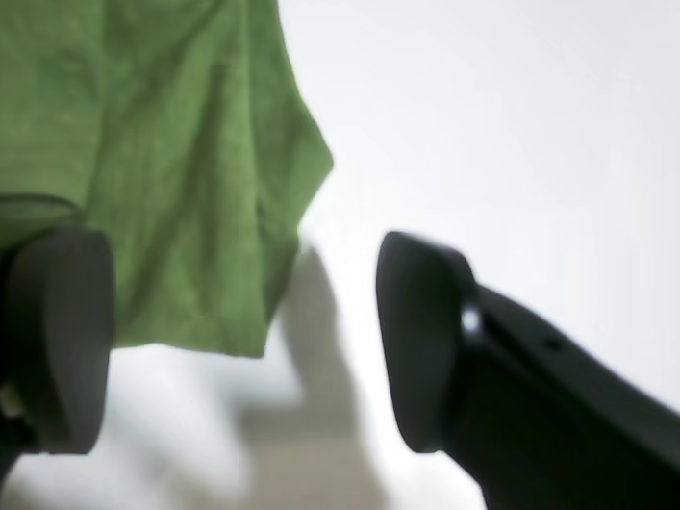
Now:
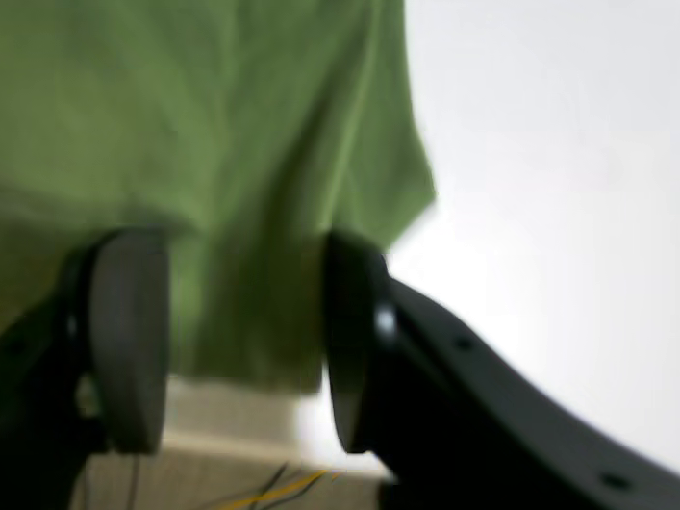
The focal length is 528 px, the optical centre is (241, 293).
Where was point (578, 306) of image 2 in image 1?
out of view
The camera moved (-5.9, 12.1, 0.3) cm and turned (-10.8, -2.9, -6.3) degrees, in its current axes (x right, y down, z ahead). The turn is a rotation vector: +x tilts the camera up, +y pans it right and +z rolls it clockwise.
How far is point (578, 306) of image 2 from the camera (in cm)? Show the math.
Match in image 1: out of view, so can't triangulate
Estimated depth ≈ 18.0 cm
